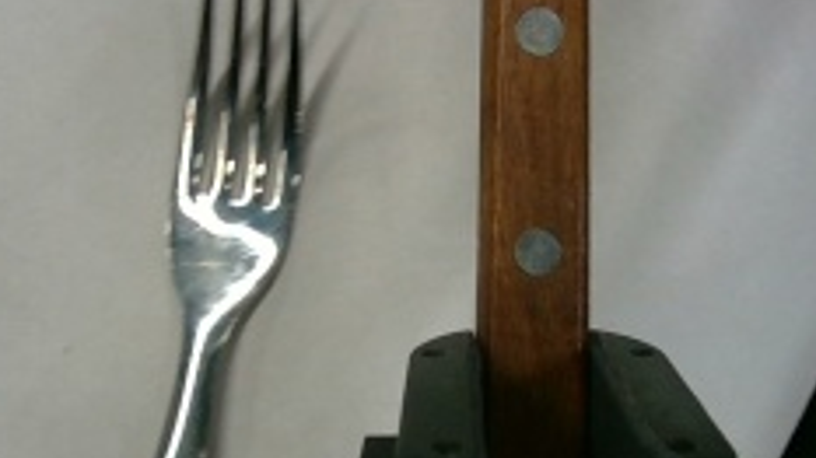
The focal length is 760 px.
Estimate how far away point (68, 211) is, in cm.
15.2
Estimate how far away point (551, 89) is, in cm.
8.3
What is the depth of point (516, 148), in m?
0.08
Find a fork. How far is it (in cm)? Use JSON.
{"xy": [239, 176], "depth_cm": 15.7}
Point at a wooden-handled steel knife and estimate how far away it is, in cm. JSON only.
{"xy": [534, 68], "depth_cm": 8.2}
